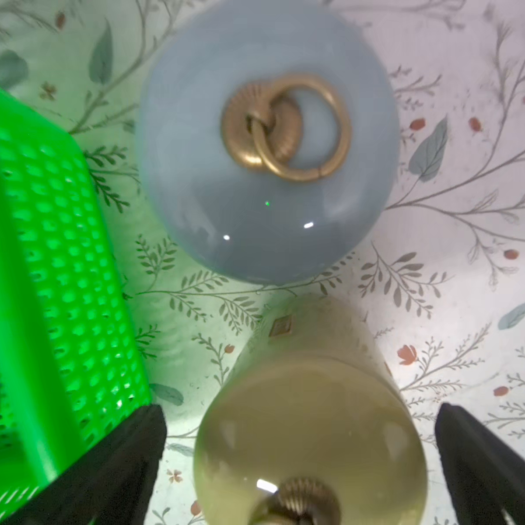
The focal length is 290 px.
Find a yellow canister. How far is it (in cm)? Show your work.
Location: (310, 436)
Opposite edges: (207, 409), (408, 409)
Size in the image = 408 - 207 = 201 px
True size: about 6.4 cm
Depth = focal length * true size / size in the image = 290 * 6.4 / 201 = 9.2 cm
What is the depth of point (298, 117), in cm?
7.5
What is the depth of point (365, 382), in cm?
9.1
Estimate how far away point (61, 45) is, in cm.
17.2
